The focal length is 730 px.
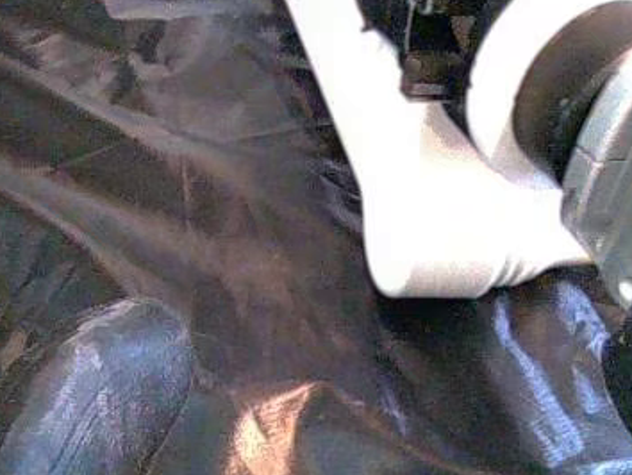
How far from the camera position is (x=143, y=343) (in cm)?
8.8

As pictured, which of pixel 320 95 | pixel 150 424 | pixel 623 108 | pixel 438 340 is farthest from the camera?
pixel 320 95

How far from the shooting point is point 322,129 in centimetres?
39.7

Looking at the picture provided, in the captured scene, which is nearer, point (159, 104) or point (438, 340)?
point (438, 340)

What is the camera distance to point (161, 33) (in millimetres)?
469

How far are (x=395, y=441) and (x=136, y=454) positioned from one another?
165mm

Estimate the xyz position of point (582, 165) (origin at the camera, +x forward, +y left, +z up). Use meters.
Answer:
(0.163, -0.061, 0.017)

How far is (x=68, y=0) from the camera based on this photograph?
1.612 ft

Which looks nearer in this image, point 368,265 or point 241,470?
point 241,470

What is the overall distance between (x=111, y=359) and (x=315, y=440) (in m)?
0.165

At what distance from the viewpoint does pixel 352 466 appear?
8.89 inches

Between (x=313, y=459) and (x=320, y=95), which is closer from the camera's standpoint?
(x=313, y=459)

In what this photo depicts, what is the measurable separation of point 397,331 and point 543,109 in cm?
12.8

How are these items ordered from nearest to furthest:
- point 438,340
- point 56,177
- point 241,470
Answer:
point 241,470
point 438,340
point 56,177

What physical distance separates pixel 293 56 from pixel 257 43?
0.027 meters

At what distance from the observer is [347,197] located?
0.350 meters

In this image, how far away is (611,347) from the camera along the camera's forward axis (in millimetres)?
100

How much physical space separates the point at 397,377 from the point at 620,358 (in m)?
0.164

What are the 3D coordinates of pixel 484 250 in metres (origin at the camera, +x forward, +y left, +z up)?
(0.275, -0.065, -0.005)

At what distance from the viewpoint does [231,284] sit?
0.294 meters

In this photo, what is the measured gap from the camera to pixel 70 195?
1.098 feet

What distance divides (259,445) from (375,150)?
0.396 feet

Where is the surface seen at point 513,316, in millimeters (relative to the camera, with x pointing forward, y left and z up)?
(287, -81, -32)
